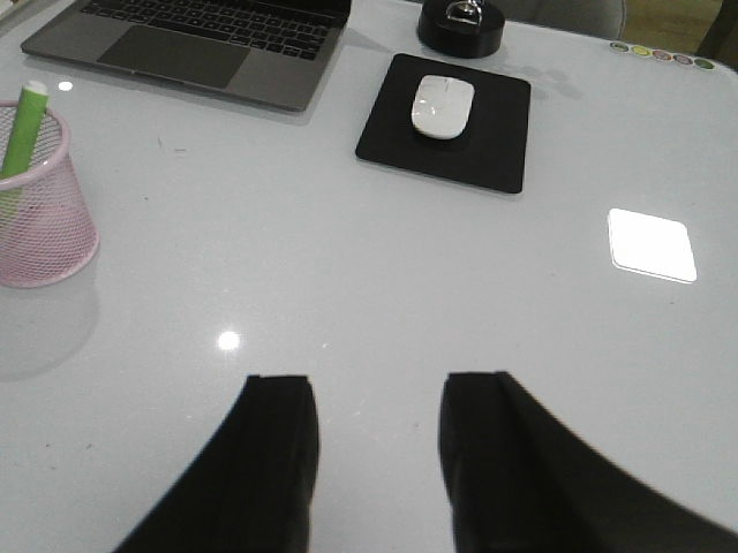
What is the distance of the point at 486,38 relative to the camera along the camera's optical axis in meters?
0.684

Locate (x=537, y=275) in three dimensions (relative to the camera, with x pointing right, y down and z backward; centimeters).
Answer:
(14.3, 1.1, -47.3)

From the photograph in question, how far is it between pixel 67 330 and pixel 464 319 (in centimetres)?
28.3

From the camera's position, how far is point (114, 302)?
1.347 ft

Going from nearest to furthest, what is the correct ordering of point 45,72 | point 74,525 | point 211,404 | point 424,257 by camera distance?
point 74,525
point 211,404
point 424,257
point 45,72

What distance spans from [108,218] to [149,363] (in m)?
0.145

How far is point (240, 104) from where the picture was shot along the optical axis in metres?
0.582

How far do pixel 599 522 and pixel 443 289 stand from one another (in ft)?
1.278

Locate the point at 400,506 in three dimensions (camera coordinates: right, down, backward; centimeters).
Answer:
(2.1, 14.5, -33.9)

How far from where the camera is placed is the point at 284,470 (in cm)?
7.9

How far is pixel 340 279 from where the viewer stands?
447mm

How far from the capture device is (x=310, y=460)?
0.099m

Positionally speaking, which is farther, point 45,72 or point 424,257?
point 45,72

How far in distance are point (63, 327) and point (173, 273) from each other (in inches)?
3.21

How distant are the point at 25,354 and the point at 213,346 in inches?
4.70

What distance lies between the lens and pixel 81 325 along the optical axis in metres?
0.396

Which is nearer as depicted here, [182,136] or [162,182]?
[162,182]

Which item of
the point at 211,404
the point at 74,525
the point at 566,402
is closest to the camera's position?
the point at 74,525

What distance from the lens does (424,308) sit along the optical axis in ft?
1.435

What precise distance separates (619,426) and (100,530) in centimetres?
32.9

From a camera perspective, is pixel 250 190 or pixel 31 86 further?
pixel 250 190

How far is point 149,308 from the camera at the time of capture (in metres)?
0.410

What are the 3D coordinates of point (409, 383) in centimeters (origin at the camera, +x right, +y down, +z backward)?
(3.1, 8.3, -39.3)
